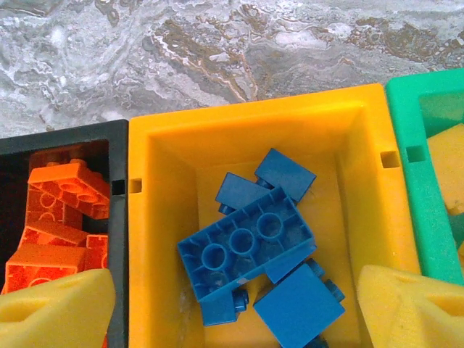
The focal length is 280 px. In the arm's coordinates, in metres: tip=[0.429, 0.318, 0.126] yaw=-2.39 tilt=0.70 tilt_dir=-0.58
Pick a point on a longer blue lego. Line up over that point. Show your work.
Longer blue lego: at (230, 251)
Spot straight below the gripper: (255, 268)
Offset right in the picture ≈ -0.012 m
Offset up in the picture ≈ 0.009 m
Picture right, in the arm's axes = (cos(yaw), sin(yaw)) = (cos(-2.39), sin(-2.39)) = (-0.731, -0.683)
Picture up, in the arm's axes = (-sin(yaw), cos(yaw)) = (0.683, -0.731)
Move = offset right × picture right + offset up × picture up = -0.012 × (-0.731, -0.683) + 0.009 × (0.683, -0.731) = (0.015, 0.002) m
Goal = tip + move = (0.429, 0.318) + (0.015, 0.002) = (0.444, 0.320) m
Distance to move = √(0.015² + 0.002²) = 0.015 m
Lined up before moving (within 0.02 m)? 0.015 < 0.02, so yes
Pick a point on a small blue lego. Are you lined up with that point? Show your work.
Small blue lego: at (222, 309)
Spot straight below the gripper: (255, 268)
Offset right in the picture ≈ -0.022 m
Offset up in the picture ≈ -0.023 m
Picture right, in the arm's axes = (cos(yaw), sin(yaw)) = (cos(-2.39), sin(-2.39)) = (-0.731, -0.683)
Picture up, in the arm's axes = (-sin(yaw), cos(yaw)) = (0.683, -0.731)
Move = offset right × picture right + offset up × picture up = -0.022 × (-0.731, -0.683) + (-0.023) × (0.683, -0.731) = (0.000, 0.032) m
Goal = tip + move = (0.429, 0.318) + (0.000, 0.032) = (0.429, 0.350) m
Distance to move = √(0.000² + 0.032²) = 0.032 m
Lined up (within 0.02 m)? 0.032 ≥ 0.02, so no
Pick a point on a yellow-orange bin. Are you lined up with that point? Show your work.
Yellow-orange bin: at (336, 132)
Spot straight below the gripper: (255, 268)
Offset right in the picture ≈ 0.044 m
Offset up in the picture ≈ 0.068 m
Picture right, in the arm's axes = (cos(yaw), sin(yaw)) = (cos(-2.39), sin(-2.39)) = (-0.731, -0.683)
Picture up, in the arm's axes = (-sin(yaw), cos(yaw)) = (0.683, -0.731)
Move = offset right × picture right + offset up × picture up = 0.044 × (-0.731, -0.683) + 0.068 × (0.683, -0.731) = (0.014, -0.080) m
Goal = tip + move = (0.429, 0.318) + (0.014, -0.080) = (0.443, 0.238) m
Distance to move = √(0.014² + (-0.080)²) = 0.081 m
Lined up (within 0.02 m)? 0.081 ≥ 0.02, so no
